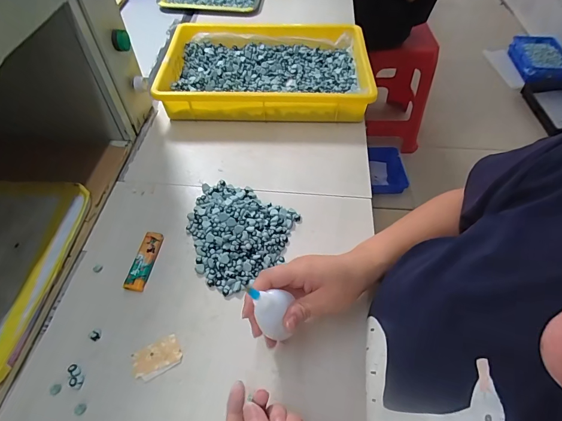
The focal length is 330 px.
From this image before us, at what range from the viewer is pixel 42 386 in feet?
1.12

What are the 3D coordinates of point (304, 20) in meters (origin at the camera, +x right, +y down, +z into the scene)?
(0.076, -0.609, 1.068)

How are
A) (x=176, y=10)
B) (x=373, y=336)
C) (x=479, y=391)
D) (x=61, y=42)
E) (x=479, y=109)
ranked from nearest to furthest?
(x=479, y=391)
(x=373, y=336)
(x=61, y=42)
(x=176, y=10)
(x=479, y=109)

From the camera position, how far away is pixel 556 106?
1943 mm

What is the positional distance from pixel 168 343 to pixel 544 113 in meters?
2.33

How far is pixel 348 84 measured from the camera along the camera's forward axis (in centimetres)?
62.1

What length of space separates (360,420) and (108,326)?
11.17 inches

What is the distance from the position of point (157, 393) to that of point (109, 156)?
0.35 metres

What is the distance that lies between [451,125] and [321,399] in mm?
1720

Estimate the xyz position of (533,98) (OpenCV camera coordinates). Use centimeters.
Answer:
(149.8, -66.6, 198.4)

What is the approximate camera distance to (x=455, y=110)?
5.546ft

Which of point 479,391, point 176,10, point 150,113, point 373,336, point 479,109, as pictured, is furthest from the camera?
point 479,109

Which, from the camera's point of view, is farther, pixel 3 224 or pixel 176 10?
pixel 176 10

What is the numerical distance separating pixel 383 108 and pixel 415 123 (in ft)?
1.01

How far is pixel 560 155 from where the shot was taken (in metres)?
0.25

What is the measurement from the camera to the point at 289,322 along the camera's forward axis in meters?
0.30

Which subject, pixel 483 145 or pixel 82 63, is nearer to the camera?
pixel 82 63

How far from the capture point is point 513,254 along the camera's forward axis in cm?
23.8

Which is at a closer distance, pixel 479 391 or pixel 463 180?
pixel 479 391

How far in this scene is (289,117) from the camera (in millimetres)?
584

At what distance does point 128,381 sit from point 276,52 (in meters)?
0.63

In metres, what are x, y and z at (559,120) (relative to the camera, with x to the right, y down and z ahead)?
(1.572, -0.508, 1.886)

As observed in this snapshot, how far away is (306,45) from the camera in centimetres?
69.6
